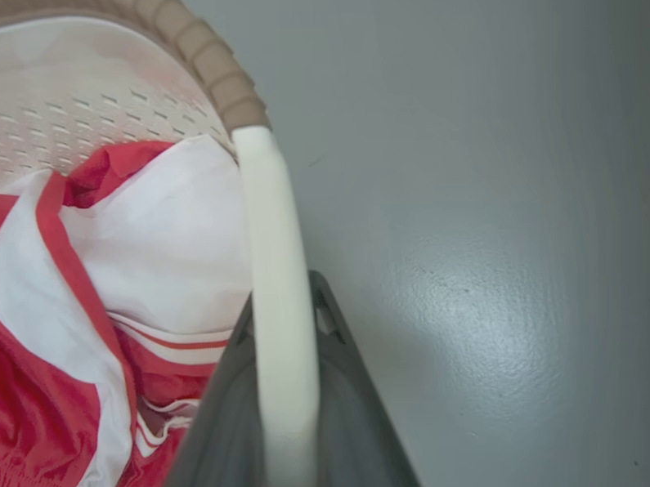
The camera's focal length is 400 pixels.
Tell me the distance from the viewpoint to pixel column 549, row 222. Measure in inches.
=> 9 inches.
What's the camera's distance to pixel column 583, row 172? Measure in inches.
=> 9 inches.
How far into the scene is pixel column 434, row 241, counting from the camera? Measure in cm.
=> 22 centimetres.
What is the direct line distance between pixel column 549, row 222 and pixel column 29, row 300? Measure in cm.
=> 25 centimetres.
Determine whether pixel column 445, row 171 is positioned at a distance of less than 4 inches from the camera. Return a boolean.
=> False
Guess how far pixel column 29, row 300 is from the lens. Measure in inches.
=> 6 inches.
